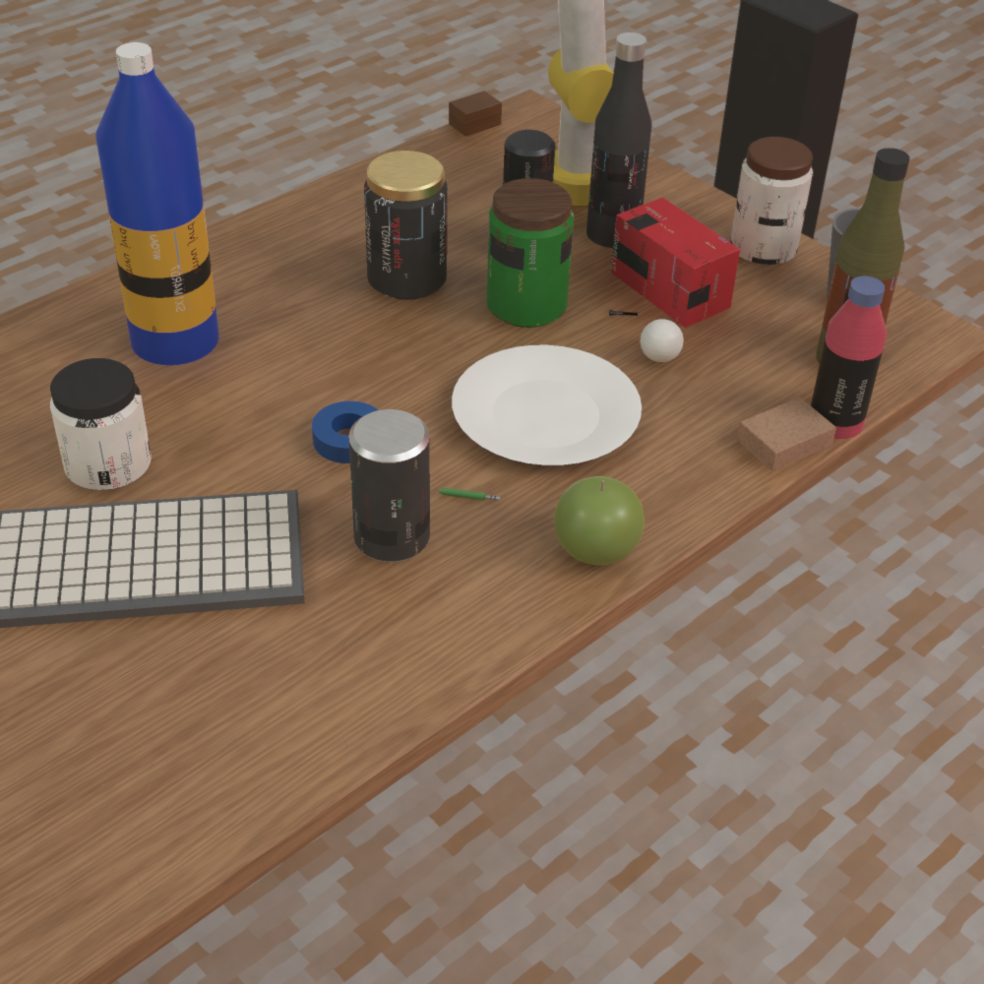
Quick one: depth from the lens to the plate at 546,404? Approx. 4.7 ft.
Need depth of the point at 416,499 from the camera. Approx. 4.1 ft.
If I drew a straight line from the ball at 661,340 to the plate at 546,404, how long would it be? Approx. 0.4 ft.
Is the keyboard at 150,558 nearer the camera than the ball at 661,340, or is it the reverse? The keyboard.
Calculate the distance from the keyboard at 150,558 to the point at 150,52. Approx. 1.4 ft.
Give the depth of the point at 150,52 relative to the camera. Approx. 4.3 ft.
